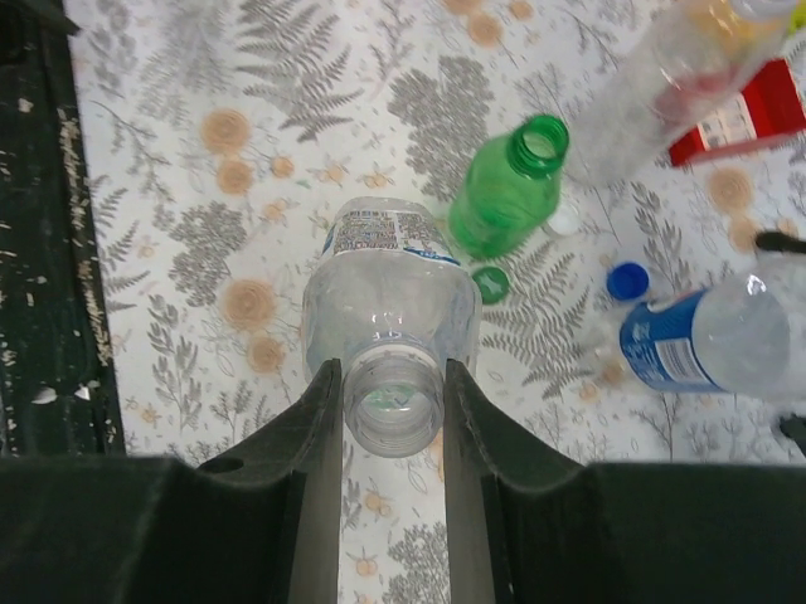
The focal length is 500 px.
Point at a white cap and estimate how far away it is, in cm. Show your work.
Position in the image: (563, 223)
Endpoints: (555, 235), (576, 208)
Apparent size = sqrt((576 - 555)^2 + (235 - 208)^2) = 34 px
Real size: about 2.9 cm
Depth = focal length * real size / apparent size = 500 * 2.9 / 34 = 42.6 cm
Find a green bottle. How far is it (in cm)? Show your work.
Position in the image: (508, 198)
Endpoints: (478, 151), (545, 218)
Apparent size = sqrt((545 - 478)^2 + (218 - 151)^2) = 95 px
Real size: about 5.7 cm
Depth = focal length * real size / apparent size = 500 * 5.7 / 95 = 30.0 cm
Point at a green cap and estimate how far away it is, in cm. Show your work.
Position in the image: (491, 279)
Endpoints: (485, 266), (499, 300)
Apparent size = sqrt((499 - 485)^2 + (300 - 266)^2) = 37 px
Real size: about 2.8 cm
Depth = focal length * real size / apparent size = 500 * 2.8 / 37 = 37.8 cm
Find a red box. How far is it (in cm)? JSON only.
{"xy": [762, 116], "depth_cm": 42.3}
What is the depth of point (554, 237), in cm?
40.5
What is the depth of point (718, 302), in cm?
24.1
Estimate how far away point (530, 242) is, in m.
0.404
